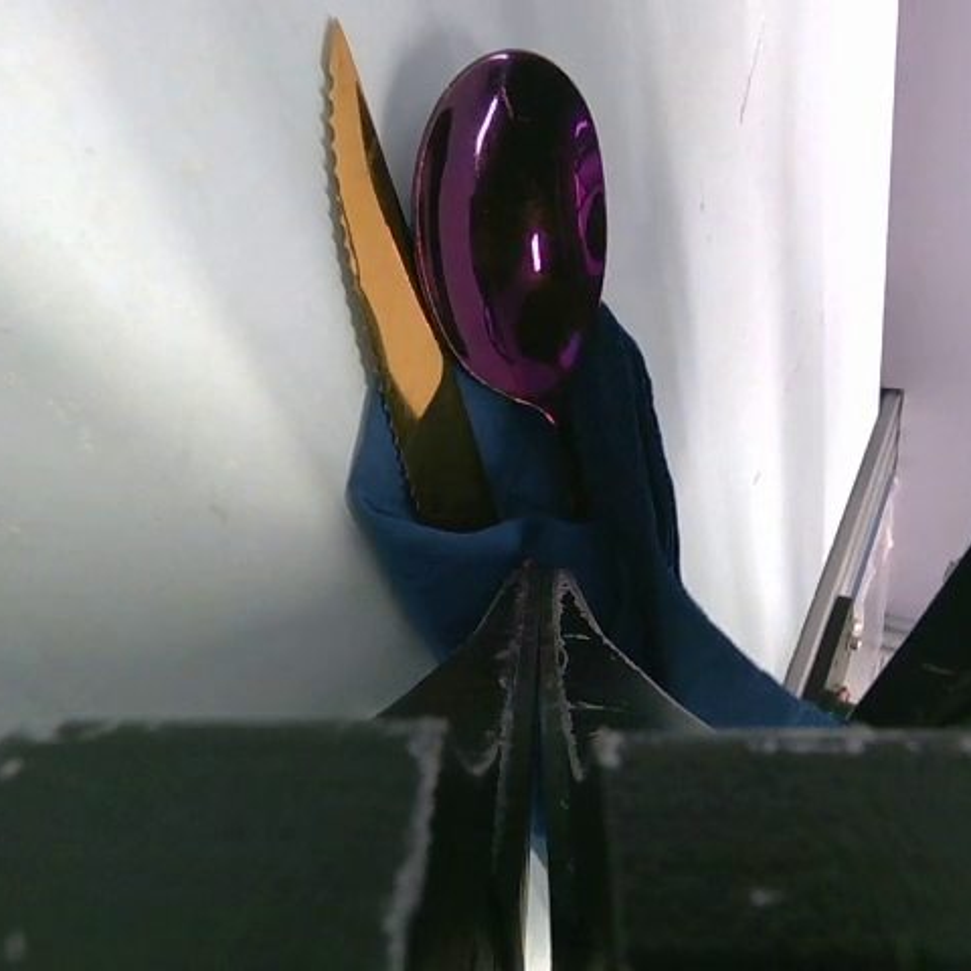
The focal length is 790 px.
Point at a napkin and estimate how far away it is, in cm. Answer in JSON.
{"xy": [589, 508], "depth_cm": 16.3}
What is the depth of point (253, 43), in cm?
9.3
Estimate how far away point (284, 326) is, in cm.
10.4
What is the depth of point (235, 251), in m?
0.096
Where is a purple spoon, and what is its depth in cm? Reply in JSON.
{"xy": [512, 213], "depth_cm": 12.3}
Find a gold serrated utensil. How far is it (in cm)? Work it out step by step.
Location: (387, 326)
Opposite edges: (325, 106), (465, 531)
Size in the image = √((465 - 325)² + (531 - 106)²) = 447 px
Physical size ≈ 6.8 cm
Depth = focal length · physical size / size in the image = 790 · 6.8 / 447 = 12.0 cm
